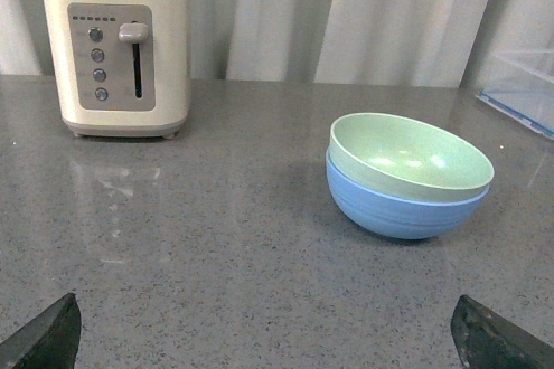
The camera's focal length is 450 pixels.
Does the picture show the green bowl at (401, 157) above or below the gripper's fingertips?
In the picture, the green bowl at (401, 157) is above the gripper's fingertips.
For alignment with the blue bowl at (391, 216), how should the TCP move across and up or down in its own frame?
The alignment correction needed for the blue bowl at (391, 216) in the gripper's own frame is 12.6 cm right and 10.5 cm down.
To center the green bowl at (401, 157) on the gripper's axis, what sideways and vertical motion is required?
Move the gripper 17.2 cm right and 10.1 cm down.
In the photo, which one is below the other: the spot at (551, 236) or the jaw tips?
The jaw tips appear below the spot at (551, 236) in the photo.
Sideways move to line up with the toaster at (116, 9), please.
My estimate is 11.1 cm left.
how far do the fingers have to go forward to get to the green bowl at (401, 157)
Approximately 33.6 cm.
